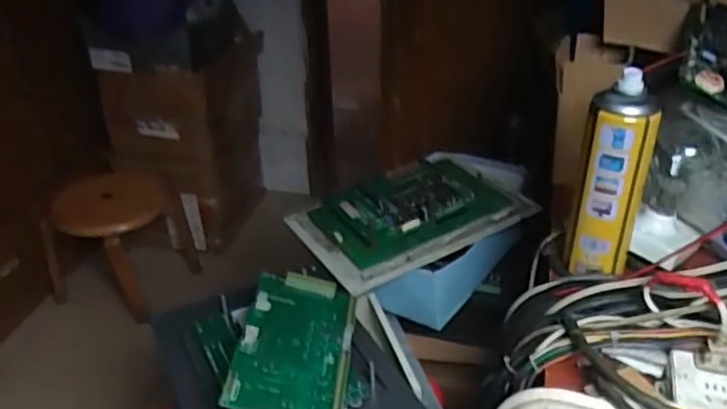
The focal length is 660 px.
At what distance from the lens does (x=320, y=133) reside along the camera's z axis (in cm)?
187.9

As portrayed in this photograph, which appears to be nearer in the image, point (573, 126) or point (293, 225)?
point (573, 126)

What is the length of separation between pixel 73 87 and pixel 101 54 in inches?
5.28

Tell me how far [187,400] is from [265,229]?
39.01 inches

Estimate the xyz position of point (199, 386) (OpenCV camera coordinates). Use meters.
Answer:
(-0.179, 0.200, 0.732)

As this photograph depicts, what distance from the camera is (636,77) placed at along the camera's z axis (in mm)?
584

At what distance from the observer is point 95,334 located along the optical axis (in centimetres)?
154.0

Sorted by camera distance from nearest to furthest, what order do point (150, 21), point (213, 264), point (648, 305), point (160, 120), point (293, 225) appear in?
point (648, 305)
point (293, 225)
point (150, 21)
point (160, 120)
point (213, 264)

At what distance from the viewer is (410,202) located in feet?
2.993

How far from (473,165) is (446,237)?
194mm

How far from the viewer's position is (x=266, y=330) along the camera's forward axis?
0.717 metres

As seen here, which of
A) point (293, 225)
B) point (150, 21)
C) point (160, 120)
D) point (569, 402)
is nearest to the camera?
point (569, 402)

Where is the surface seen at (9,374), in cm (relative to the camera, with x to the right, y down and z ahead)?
(-79.3, 38.1, 151.5)

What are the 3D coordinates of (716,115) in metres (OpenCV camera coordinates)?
(0.367, -0.093, 0.669)

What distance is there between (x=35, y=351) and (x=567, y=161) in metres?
1.293

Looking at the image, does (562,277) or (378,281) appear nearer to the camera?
(562,277)

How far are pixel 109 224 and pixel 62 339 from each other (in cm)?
32.1

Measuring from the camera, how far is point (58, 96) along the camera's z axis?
153.7 centimetres

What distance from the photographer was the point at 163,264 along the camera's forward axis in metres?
1.761

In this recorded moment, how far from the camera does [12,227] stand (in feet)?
4.666

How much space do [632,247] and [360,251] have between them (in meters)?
0.346

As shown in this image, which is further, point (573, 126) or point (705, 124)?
point (573, 126)

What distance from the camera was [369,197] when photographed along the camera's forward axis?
93.6 cm
